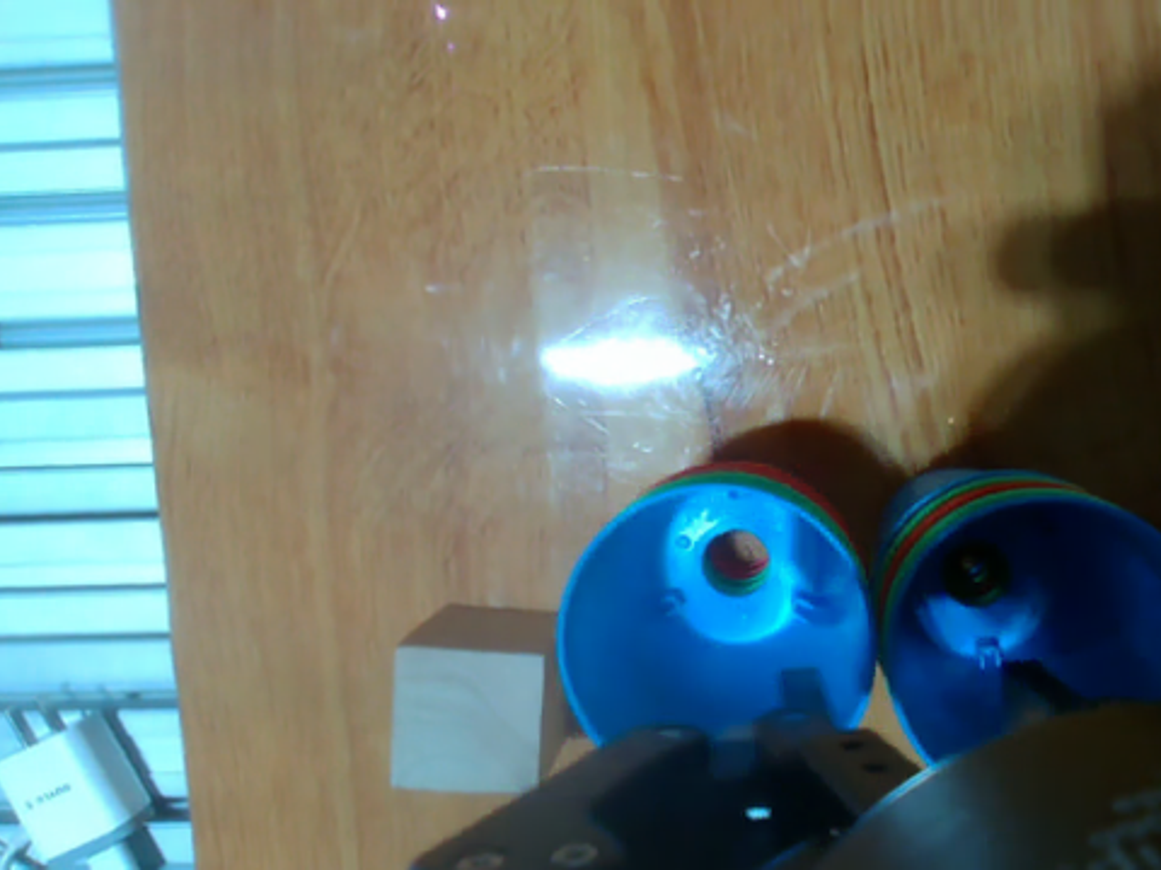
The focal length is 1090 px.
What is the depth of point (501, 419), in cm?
39.6
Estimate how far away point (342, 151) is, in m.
0.39
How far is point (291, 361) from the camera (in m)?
0.40
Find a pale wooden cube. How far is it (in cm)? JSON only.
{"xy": [480, 704], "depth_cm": 35.3}
